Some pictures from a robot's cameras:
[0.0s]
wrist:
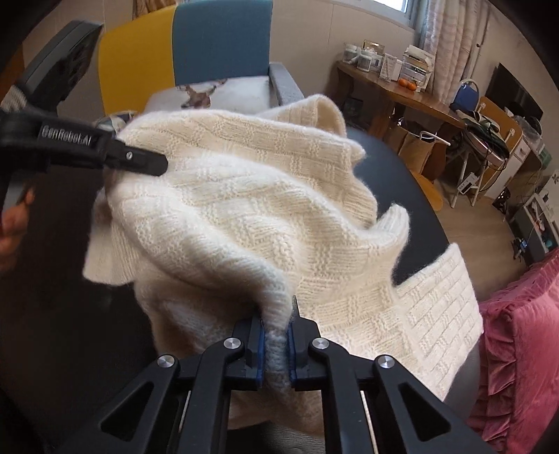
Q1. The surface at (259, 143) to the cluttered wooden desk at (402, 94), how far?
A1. 73.1 cm

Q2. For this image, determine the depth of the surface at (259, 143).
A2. 18.6 cm

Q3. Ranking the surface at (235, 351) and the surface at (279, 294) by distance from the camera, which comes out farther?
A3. The surface at (279, 294)

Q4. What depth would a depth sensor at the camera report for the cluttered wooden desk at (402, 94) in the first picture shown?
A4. 53.0 cm

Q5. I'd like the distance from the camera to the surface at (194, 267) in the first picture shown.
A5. 11.1 cm

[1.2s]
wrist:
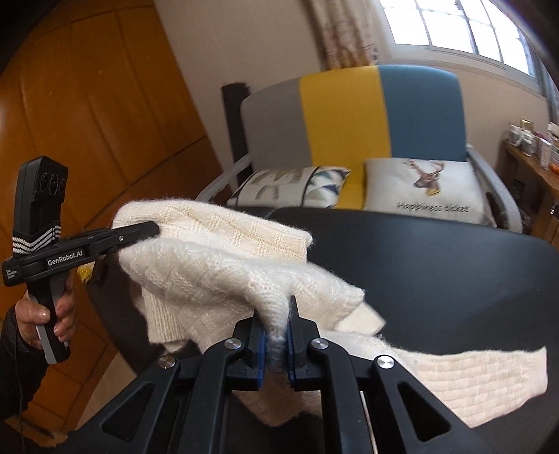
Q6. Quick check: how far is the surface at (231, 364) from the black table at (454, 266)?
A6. 40.2 cm

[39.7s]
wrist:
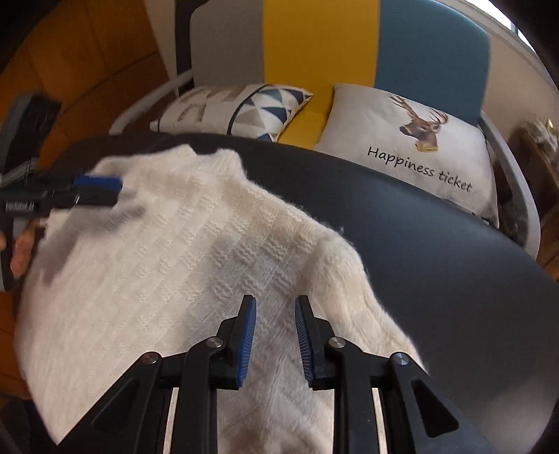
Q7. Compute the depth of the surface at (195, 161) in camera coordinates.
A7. 23.2 cm

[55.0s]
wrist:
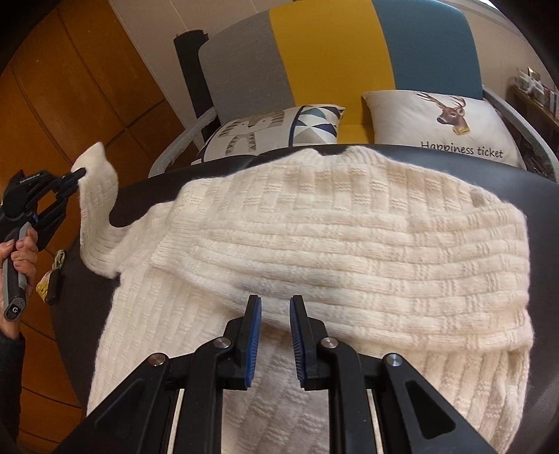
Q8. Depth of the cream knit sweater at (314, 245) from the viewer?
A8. 16.6 cm

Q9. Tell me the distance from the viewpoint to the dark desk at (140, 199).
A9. 45.0 cm

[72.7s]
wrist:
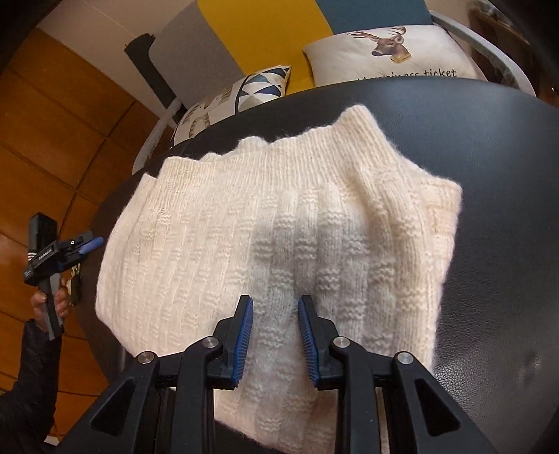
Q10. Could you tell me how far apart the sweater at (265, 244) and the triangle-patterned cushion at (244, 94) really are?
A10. 59.1 cm

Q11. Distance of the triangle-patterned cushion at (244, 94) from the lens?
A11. 52.6 cm

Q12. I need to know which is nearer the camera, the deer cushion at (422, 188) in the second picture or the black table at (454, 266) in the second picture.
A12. The black table

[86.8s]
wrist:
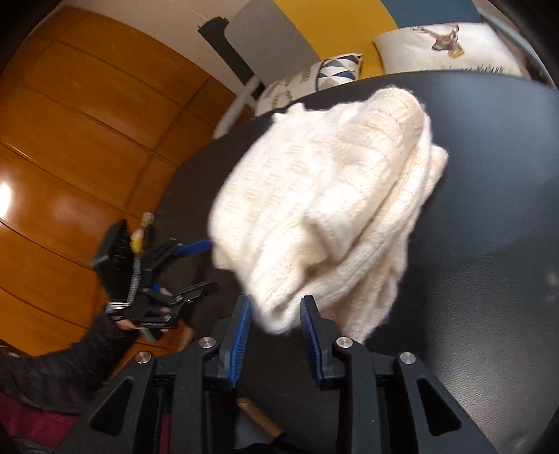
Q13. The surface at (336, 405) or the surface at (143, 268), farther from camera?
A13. The surface at (143, 268)

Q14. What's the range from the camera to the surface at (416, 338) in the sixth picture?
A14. 13.0 cm

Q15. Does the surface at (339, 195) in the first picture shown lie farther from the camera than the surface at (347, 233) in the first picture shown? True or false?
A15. True

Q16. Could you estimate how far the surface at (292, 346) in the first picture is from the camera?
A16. 7.8 cm

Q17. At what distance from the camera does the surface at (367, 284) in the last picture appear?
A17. 16.2 cm

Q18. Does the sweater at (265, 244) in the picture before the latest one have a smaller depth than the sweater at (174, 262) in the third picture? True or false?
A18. True

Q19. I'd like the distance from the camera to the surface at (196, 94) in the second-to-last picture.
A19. 74.2 cm

